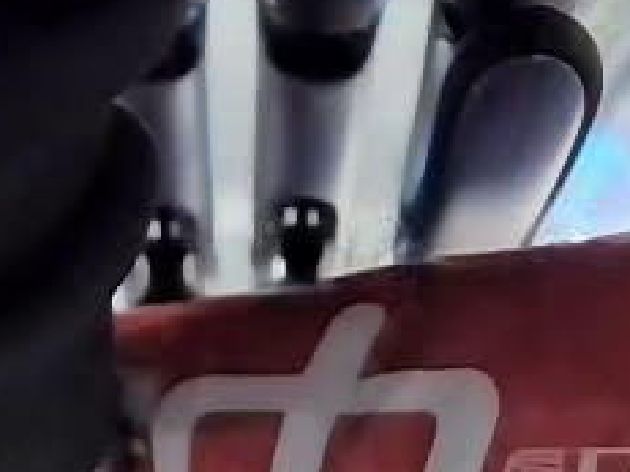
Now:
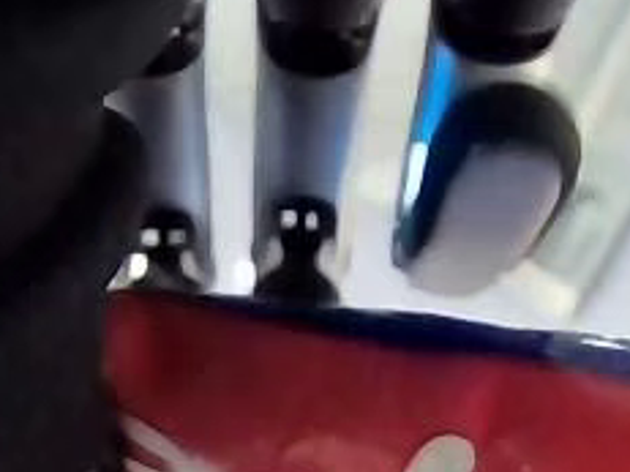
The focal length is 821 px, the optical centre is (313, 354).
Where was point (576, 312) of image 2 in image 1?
hidden
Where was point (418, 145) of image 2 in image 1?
on the gripper
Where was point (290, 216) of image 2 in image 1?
on the gripper
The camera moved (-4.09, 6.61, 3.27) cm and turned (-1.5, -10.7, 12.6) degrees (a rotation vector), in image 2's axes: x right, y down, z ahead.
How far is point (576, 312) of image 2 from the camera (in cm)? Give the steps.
Match in image 1: hidden, so can't triangulate
Estimated depth ≈ 58.4 cm
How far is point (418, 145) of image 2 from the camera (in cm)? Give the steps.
Match in image 1: it moves with the camera, so can't triangulate
Estimated depth ≈ 10.0 cm
